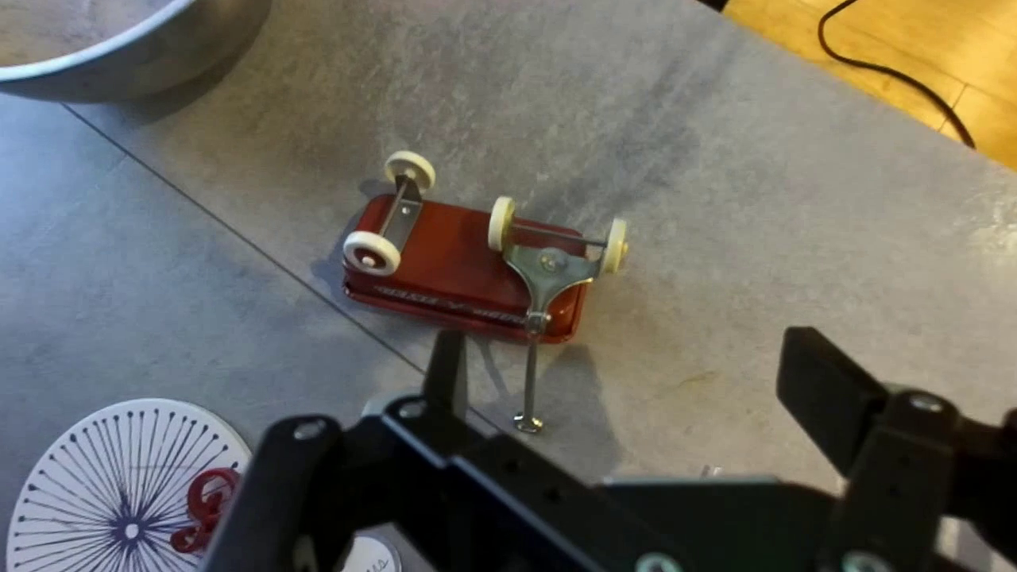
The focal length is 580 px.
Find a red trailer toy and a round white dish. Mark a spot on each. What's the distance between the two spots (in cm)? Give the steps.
Red trailer toy: at (457, 249), depth ≈ 23.2 cm
Round white dish: at (88, 493), depth ≈ 23.3 cm
Gap in the image plane ≈ 17.7 cm
Depth gap = 23.3 - 23.2 = 0.1 cm
Total distance = √(gap in the image plane² + depth gap²) = √(17.7² + 0.1²) = 17.7 cm
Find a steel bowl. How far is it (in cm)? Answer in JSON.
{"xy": [159, 75], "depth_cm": 24.0}
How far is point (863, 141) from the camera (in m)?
0.26
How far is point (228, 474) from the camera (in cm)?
22.6
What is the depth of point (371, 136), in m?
0.28
